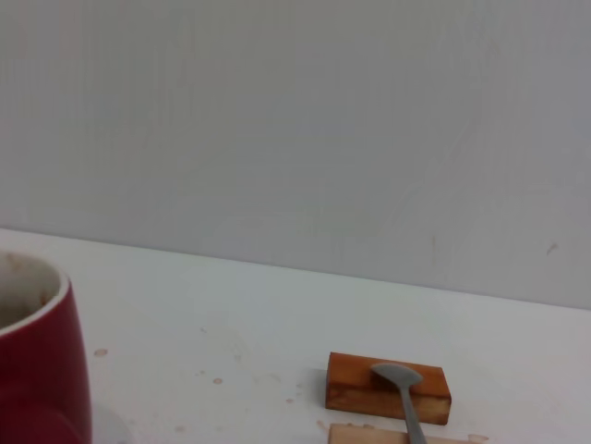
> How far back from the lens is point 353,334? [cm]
approximately 35.5 cm
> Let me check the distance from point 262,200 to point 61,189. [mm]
approximately 160 mm
